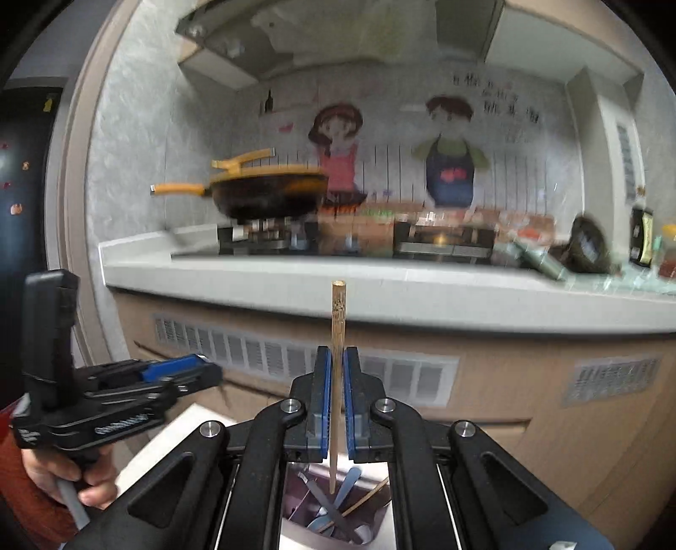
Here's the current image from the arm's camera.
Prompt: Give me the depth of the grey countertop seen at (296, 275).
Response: 30.0 centimetres.

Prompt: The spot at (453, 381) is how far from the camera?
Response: Roughly 30.0 centimetres.

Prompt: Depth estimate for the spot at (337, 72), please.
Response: It's 71.7 centimetres away.

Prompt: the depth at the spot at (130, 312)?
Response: 49.6 centimetres, roughly.

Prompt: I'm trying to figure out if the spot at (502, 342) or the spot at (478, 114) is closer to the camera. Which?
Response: The spot at (502, 342).

